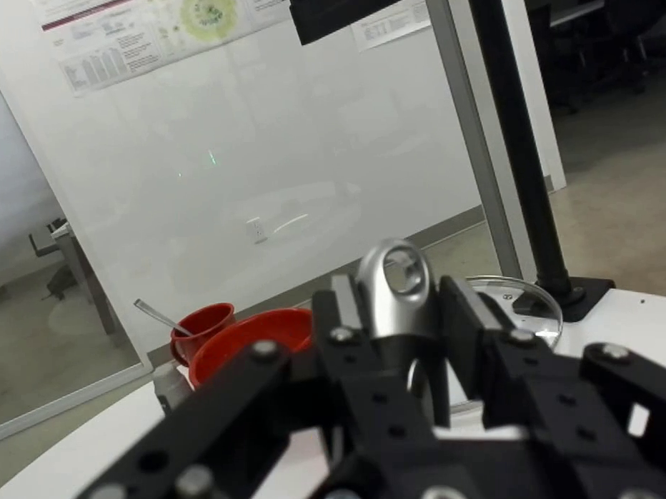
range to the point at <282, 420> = 11.8 centimetres
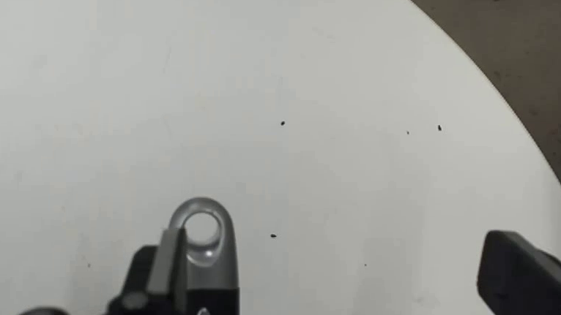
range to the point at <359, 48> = 41.8 centimetres
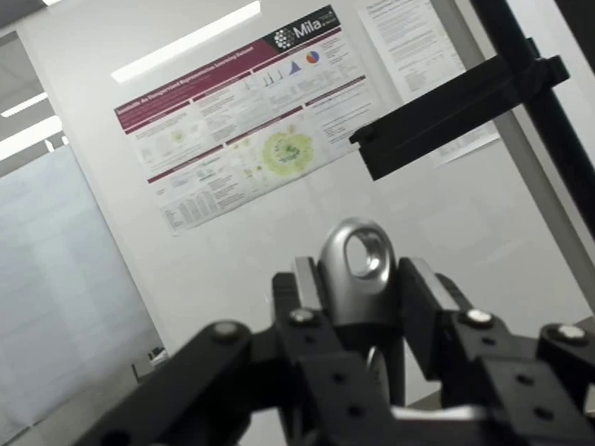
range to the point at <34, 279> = 250.2 centimetres
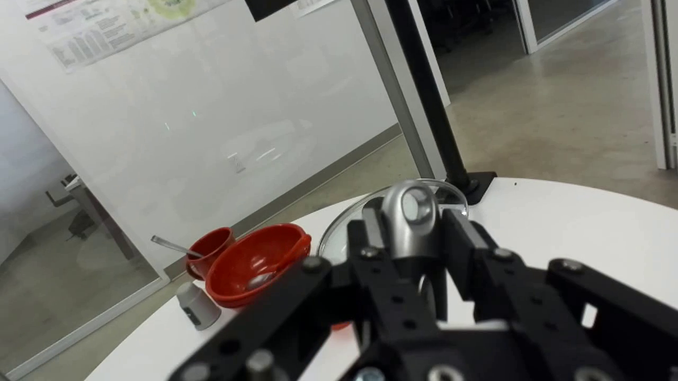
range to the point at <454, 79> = 418.4 centimetres
